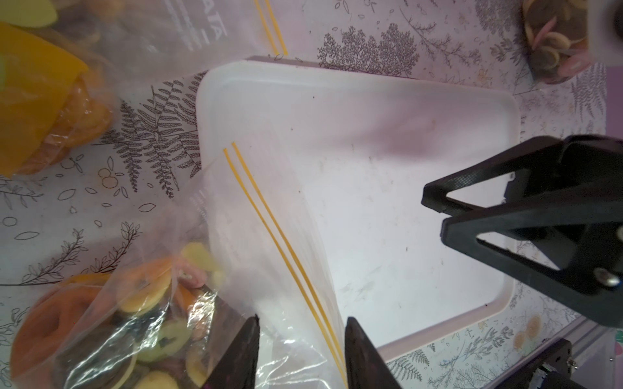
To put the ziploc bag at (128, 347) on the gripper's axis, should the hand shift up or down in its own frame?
down
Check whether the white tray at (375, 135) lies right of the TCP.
yes
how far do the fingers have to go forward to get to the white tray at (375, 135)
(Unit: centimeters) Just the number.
15.8
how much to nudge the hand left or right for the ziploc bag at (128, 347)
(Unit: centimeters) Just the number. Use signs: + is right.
-9.3
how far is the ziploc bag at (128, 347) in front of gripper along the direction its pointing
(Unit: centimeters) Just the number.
0.8
